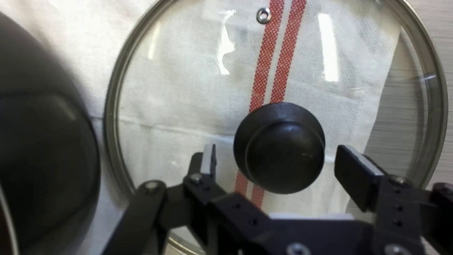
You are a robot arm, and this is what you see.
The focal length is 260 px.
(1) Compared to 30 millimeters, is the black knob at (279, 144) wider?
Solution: yes
